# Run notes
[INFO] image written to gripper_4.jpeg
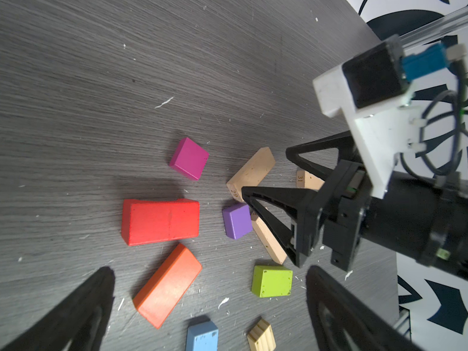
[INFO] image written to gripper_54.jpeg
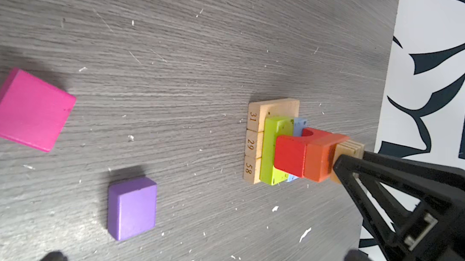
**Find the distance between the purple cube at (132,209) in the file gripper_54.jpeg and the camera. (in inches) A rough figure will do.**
approximately 7 inches

